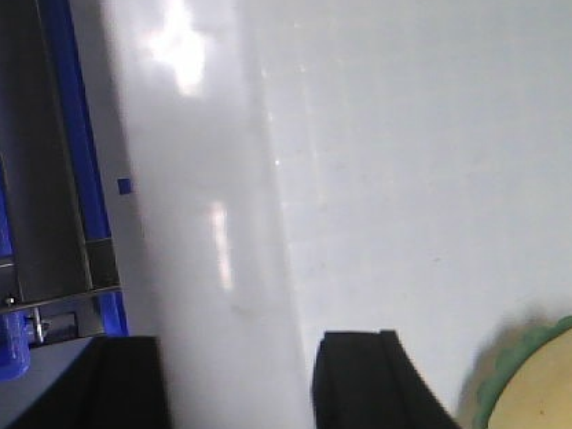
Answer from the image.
Prompt: From the camera, how far is the point at (164, 305)?
1: 3 in
2: 2 in
3: 5 in
Response: 1

Prompt: In three-dimensional space, how far apart are the point at (501, 213) and the point at (164, 305)?
1: 11 in
2: 5 in
Response: 1

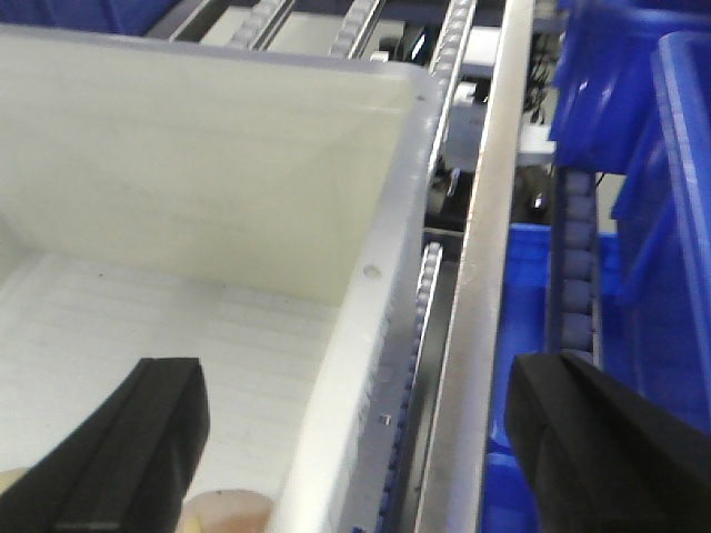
Prompt: From the camera, how far is the point at (47, 392)?
1: 17 in
2: 11 in
3: 7 in
Response: 1

Prompt: In three-dimensional space, how far apart are the point at (47, 392) and the point at (187, 420)?
1: 10 in
2: 24 in
3: 15 in
Response: 3

